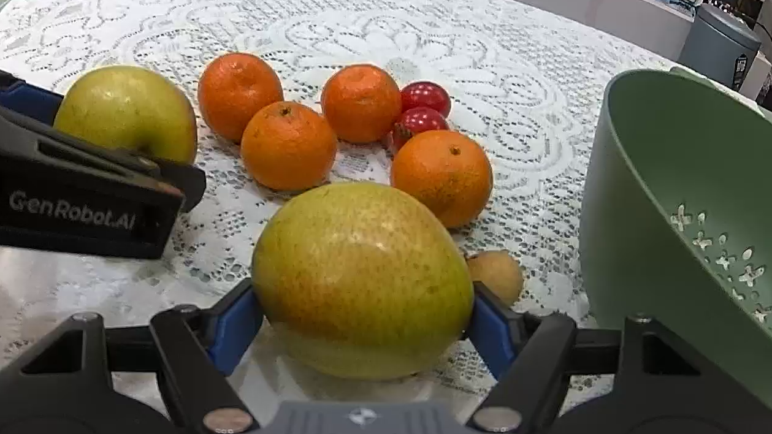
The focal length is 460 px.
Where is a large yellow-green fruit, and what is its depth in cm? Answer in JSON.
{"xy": [362, 282], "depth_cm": 10.6}
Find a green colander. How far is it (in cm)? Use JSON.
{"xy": [716, 230], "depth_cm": 22.6}
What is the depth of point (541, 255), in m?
0.208
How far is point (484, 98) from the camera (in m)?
0.315
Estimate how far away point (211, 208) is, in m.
0.205
